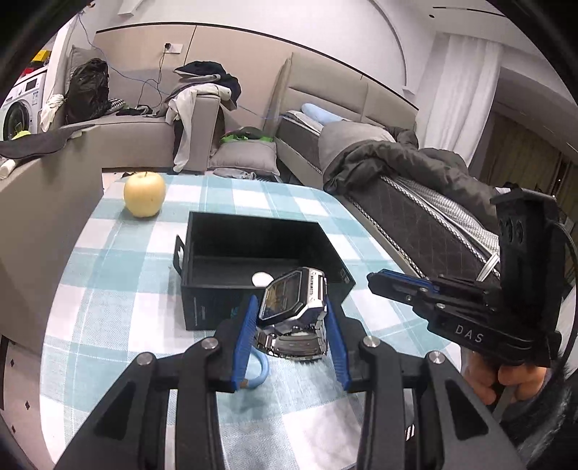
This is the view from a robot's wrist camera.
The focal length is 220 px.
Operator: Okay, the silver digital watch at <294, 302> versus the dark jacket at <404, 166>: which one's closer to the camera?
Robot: silver digital watch
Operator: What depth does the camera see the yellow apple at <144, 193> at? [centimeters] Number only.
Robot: 27.9
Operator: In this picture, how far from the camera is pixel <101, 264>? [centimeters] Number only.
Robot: 21.6
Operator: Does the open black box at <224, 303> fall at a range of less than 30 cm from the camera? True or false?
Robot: True.
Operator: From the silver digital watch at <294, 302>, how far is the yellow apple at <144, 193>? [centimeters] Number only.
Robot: 30.0
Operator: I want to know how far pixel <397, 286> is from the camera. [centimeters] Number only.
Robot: 16.0
